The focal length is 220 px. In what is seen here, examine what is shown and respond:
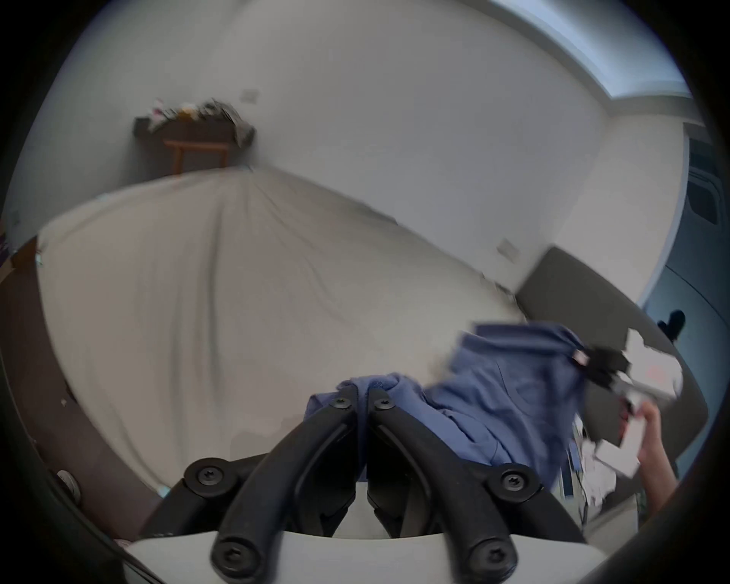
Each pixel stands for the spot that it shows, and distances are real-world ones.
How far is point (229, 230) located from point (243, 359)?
38.4 cm

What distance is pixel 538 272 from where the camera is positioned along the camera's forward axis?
1171 mm

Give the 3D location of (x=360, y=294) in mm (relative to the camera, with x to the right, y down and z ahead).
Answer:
(-12, 2, 520)

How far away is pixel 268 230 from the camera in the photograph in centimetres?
56.9

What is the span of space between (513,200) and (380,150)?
908 mm

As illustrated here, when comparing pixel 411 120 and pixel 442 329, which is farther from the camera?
pixel 411 120

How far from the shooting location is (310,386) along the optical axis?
285 millimetres

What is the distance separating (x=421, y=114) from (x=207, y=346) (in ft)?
4.873

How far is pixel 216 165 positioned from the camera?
3.312 ft

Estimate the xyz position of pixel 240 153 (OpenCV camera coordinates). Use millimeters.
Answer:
(-966, -1090, 1274)

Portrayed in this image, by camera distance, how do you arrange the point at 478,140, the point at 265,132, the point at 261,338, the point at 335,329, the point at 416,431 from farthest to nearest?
1. the point at 265,132
2. the point at 478,140
3. the point at 335,329
4. the point at 261,338
5. the point at 416,431

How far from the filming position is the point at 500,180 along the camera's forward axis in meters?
1.077

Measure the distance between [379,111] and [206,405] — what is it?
1.529m

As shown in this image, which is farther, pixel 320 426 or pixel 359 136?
pixel 359 136

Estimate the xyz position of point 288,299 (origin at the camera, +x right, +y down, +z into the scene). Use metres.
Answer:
(-0.149, 0.011, 0.400)

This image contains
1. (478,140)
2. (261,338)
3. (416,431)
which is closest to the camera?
(416,431)

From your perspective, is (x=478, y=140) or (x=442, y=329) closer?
(x=442, y=329)

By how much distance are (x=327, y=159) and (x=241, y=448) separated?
149.3 cm

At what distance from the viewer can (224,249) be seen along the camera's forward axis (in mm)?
419

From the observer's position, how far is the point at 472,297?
88.6 centimetres

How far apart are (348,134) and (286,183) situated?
0.522 meters

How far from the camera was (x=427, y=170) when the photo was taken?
1162 mm

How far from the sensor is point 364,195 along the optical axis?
4.301ft
